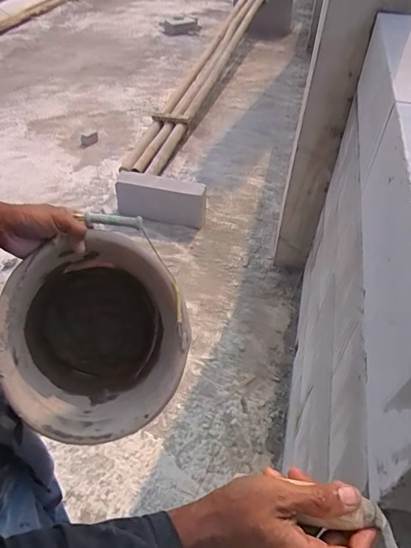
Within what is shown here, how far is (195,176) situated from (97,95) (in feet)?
3.18

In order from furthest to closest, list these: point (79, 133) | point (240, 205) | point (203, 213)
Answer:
point (79, 133), point (240, 205), point (203, 213)

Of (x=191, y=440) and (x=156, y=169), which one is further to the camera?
(x=156, y=169)

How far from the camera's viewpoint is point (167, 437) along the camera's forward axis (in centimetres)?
132.0

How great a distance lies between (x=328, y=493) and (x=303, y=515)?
33 millimetres

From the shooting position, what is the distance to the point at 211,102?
2.57m

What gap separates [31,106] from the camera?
255.7 centimetres

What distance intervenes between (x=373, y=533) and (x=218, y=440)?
100.9 centimetres

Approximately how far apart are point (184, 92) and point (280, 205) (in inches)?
44.08

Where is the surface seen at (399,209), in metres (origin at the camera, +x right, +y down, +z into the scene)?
(0.265, -0.087, 0.570)

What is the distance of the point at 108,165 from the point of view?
2193 millimetres

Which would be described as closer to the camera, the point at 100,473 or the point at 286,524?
the point at 286,524

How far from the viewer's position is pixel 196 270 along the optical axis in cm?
179.1

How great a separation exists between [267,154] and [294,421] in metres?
1.62

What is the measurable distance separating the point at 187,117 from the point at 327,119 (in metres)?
1.17

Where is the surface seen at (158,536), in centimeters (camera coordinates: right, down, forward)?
(-4.0, 22.6, 35.9)

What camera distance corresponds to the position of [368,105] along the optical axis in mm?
948

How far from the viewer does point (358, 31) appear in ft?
3.55

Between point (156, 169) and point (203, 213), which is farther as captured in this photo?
point (156, 169)

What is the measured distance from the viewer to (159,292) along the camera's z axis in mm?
628

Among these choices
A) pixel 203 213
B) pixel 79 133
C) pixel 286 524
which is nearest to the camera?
pixel 286 524

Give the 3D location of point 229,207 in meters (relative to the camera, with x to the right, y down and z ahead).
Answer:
(0.121, -0.332, 2.102)

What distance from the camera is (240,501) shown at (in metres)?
0.37
